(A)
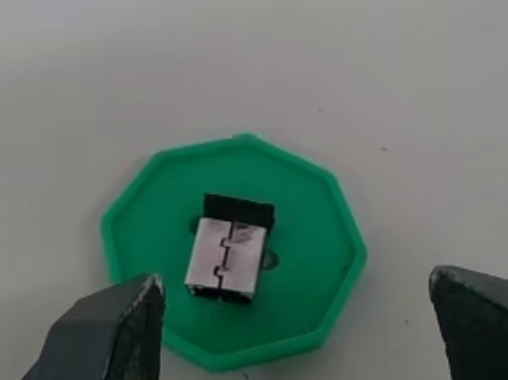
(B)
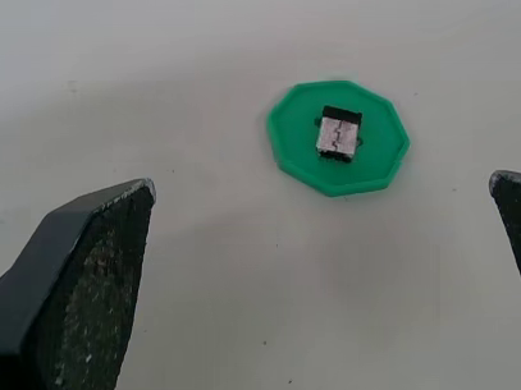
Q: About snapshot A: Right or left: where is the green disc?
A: left
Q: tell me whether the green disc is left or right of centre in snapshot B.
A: right
